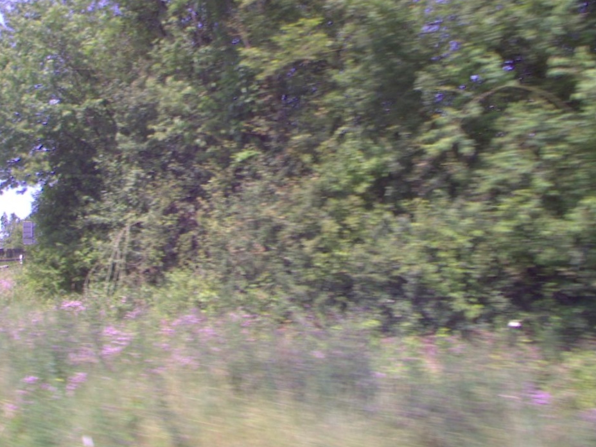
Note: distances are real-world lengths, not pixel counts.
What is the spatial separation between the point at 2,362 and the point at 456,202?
22.3 ft

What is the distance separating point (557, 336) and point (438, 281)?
61.8 inches

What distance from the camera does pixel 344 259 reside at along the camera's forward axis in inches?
390

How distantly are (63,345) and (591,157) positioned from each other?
627cm

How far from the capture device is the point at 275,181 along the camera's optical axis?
12.2 metres

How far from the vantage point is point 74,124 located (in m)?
16.2

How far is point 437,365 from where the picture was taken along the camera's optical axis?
8.31 m

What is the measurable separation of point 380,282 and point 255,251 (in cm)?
277

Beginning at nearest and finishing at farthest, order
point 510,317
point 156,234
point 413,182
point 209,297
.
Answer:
point 510,317 < point 413,182 < point 209,297 < point 156,234

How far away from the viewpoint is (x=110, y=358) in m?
6.37

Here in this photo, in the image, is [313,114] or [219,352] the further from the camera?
[313,114]

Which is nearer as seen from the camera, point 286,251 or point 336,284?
point 336,284

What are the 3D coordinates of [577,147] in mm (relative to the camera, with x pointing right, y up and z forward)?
(3395, 887, 8189)

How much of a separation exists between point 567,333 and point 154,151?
1287 centimetres

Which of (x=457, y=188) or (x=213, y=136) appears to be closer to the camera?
(x=457, y=188)

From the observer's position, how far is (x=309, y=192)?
1054cm

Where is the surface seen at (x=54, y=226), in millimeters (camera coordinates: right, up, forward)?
(-7188, -64, 17948)

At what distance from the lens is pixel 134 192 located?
16.2m

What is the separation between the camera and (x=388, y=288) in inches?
381

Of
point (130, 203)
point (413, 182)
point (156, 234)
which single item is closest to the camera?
point (413, 182)

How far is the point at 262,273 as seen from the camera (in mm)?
11357

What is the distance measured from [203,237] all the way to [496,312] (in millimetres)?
6943

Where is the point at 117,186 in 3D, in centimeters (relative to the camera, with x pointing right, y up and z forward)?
(-476, 94, 1628)
